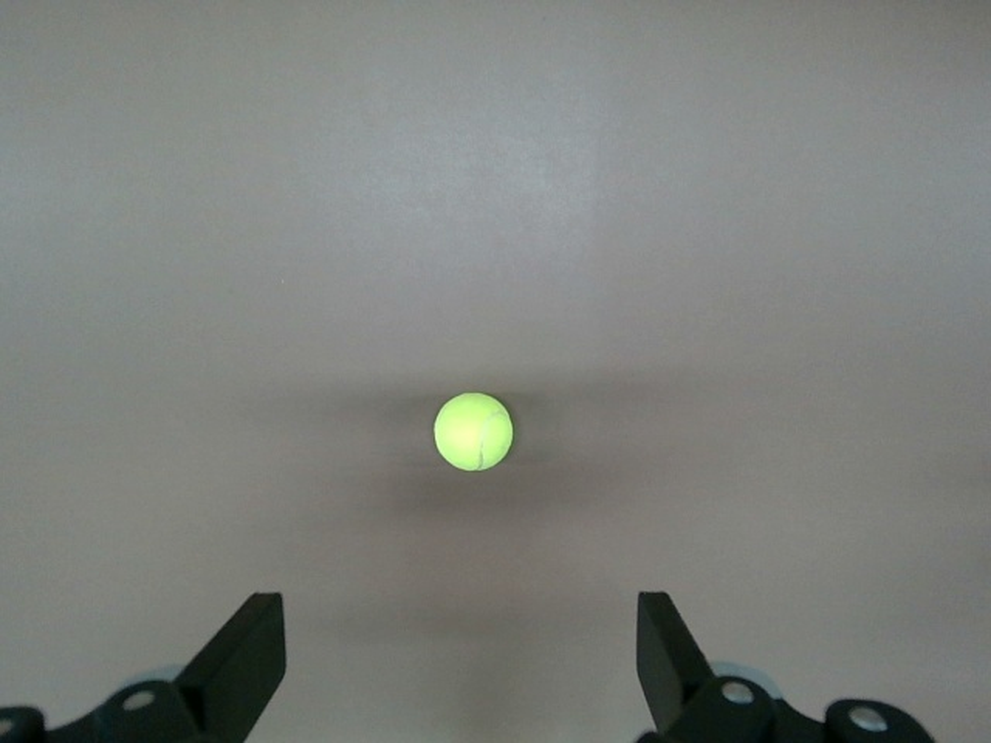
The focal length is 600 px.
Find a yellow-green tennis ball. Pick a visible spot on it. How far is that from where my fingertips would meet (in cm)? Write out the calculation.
Where the fingertips would meet: at (462, 605), depth ≈ 16.4 cm
Yellow-green tennis ball: at (473, 426), depth ≈ 46.3 cm
Forward = object depth - fingertip depth = 46.3 - 16.4 = 29.9 cm
Right of the fingertips ≈ -1.1 cm
Down from the fingertips ≈ -2.5 cm
Distance = sqrt(forward^2 + right^2 + down^2) = sqrt(29.9^2 + (-1.1)^2 + (-2.5)^2) = 30.0 cm
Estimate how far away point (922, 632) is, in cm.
56.1
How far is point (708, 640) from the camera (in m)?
0.559
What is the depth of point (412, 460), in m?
0.522
